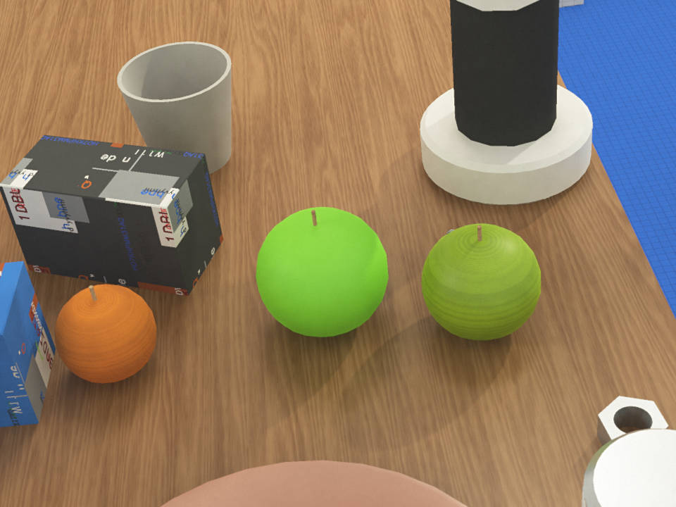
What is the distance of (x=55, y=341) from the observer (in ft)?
2.230

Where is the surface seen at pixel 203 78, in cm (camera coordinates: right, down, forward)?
(-10.3, -13.5, 87.2)

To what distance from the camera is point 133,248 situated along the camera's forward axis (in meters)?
0.741

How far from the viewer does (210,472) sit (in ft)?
2.089

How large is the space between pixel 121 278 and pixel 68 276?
0.142 feet

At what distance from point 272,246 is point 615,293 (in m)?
0.219

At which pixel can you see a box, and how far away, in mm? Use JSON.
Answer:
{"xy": [114, 213], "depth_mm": 725}

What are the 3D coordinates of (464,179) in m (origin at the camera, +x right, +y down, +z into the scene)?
(0.088, -0.051, 0.787)

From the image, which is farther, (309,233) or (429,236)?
(429,236)

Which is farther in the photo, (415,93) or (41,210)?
(415,93)

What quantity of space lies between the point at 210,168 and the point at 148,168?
4.72 inches

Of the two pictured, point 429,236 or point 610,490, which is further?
point 429,236

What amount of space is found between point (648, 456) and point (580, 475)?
0.151 meters

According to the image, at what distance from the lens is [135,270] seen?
2.474 ft

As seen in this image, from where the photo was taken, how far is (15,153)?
91.1cm

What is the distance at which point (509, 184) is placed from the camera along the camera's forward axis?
0.777 meters

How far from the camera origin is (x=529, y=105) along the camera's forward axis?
769 mm

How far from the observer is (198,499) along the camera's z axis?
1.982 ft
